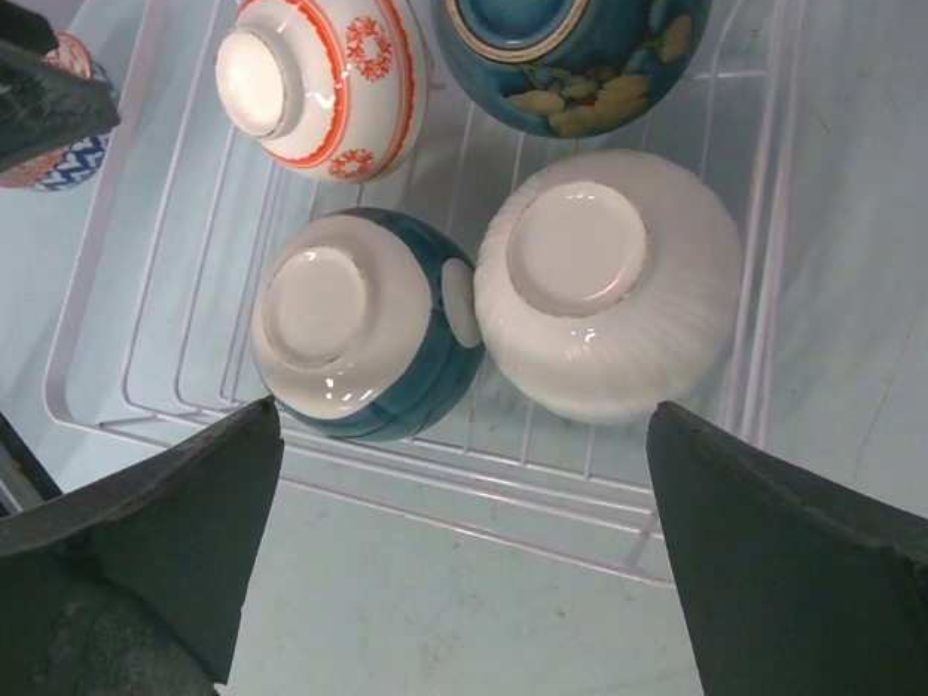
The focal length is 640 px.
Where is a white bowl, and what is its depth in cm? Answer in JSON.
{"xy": [610, 263], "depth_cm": 22.7}
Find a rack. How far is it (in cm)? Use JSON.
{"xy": [522, 479], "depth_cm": 31.8}
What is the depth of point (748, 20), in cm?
31.6
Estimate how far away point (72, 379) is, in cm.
46.4
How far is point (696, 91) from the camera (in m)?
0.32
